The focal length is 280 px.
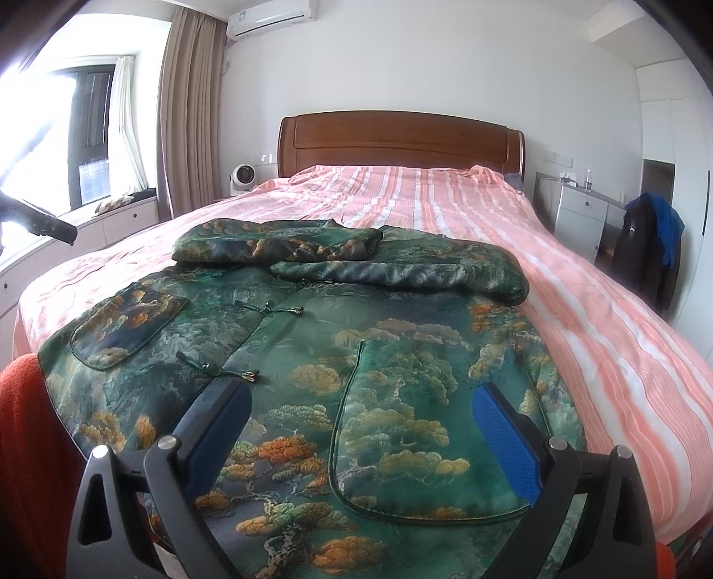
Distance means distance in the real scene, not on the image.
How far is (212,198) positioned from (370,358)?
2.646m

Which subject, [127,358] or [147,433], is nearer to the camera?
[147,433]

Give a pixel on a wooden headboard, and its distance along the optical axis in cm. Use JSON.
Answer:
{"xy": [401, 142], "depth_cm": 176.8}

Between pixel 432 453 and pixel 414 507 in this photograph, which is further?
pixel 432 453

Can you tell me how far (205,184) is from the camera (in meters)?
2.078

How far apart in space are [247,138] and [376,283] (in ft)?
8.369

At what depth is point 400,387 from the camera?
18.9 cm

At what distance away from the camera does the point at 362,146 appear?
182.9cm

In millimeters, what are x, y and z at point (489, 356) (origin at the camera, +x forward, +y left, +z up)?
(213, -118, -44)

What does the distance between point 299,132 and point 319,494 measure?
94.05 inches

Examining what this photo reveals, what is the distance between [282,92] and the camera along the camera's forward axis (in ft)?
5.981

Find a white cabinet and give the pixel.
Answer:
[579, 214]

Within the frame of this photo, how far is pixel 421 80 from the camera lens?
63.19 inches

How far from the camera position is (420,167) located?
1.810 metres

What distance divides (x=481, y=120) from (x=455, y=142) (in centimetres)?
40.0

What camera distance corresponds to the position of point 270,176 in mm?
2197

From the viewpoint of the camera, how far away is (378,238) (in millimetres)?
447

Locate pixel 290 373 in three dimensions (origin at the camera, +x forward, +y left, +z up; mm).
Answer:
(206, 51, -53)

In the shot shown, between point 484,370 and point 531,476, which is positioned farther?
point 484,370

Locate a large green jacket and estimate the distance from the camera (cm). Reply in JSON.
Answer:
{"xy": [366, 356], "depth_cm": 22.2}
